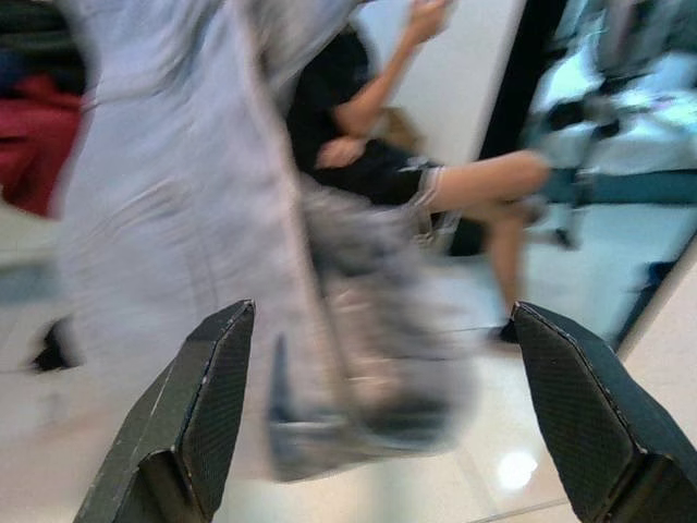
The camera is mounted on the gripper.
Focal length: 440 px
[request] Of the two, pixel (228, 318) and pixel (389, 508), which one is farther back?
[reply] Pixel (389, 508).
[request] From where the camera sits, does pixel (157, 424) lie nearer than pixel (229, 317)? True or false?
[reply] True.
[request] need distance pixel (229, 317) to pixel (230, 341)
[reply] 0.007 m.
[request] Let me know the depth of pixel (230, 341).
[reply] 0.089 m.
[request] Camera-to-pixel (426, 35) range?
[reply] 1.002 m.
